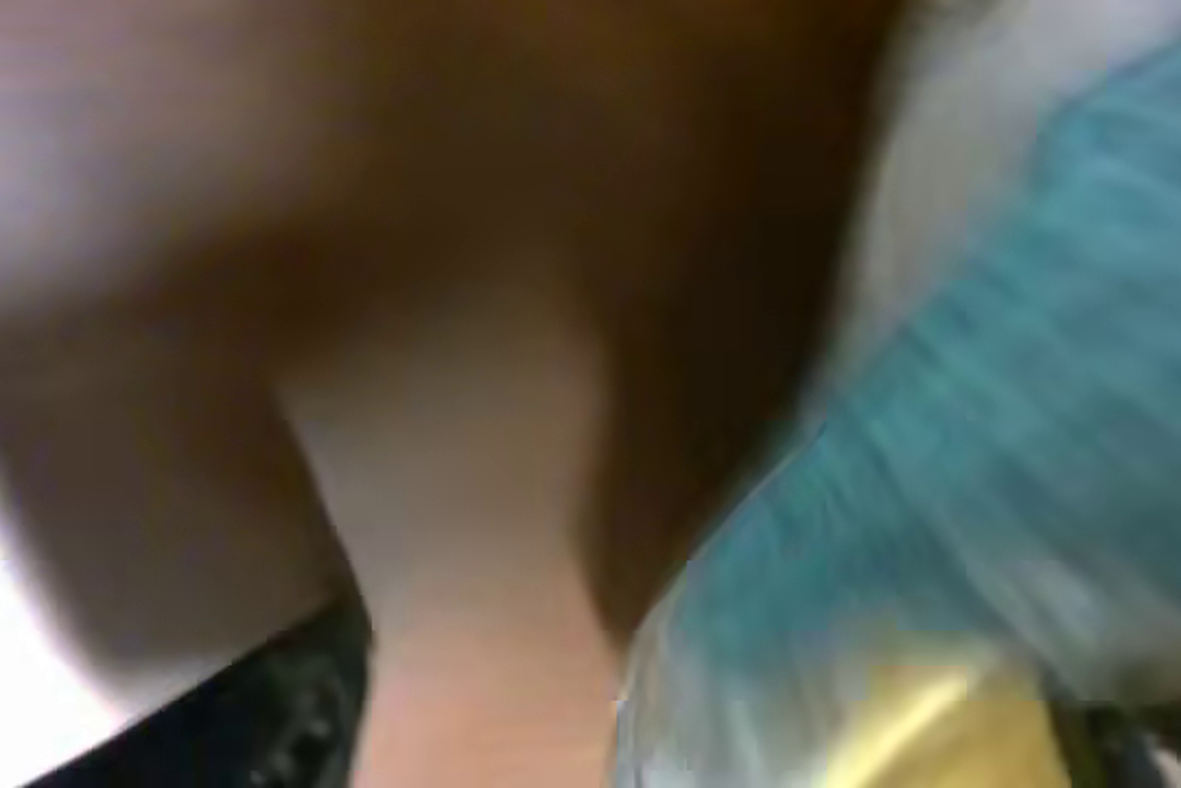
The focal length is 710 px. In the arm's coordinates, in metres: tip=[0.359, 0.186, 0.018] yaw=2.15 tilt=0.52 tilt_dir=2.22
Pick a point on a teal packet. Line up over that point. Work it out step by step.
Teal packet: pixel (1125, 375)
Where the gripper would land: (678, 651)
Error right in the image ≈ 0.041 m
Error up in the image ≈ 0.040 m
Image right, in the arm's axes = (cos(yaw), sin(yaw)) = (cos(2.15), sin(2.15)) = (-0.547, 0.837)
Image up, in the arm's axes = (-sin(yaw), cos(yaw)) = (-0.837, -0.547)
Move = error right × image right + error up × image up = 0.041 × (-0.547, 0.837) + 0.040 × (-0.837, -0.547) = (-0.056, 0.012) m
New position = tip + move = (0.359, 0.186) + (-0.056, 0.012) = (0.303, 0.198) m
Length of the move = √((-0.056)² + 0.012²) = 0.057 m
Lined up before moving (within 0.02 m)? 0.057 ≥ 0.02, so no
